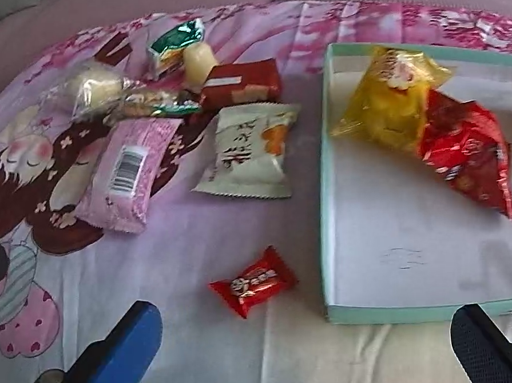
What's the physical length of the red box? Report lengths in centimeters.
6.8 cm.
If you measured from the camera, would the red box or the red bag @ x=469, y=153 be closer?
The red bag.
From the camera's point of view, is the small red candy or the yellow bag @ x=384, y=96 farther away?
The yellow bag.
